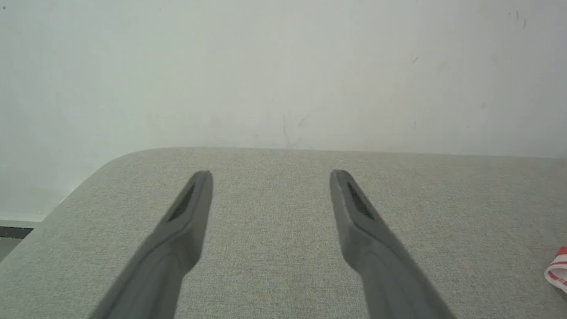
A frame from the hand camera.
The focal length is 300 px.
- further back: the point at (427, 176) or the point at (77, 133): The point at (77, 133)
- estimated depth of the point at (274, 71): 56cm
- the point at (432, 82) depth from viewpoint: 56cm
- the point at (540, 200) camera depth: 34cm
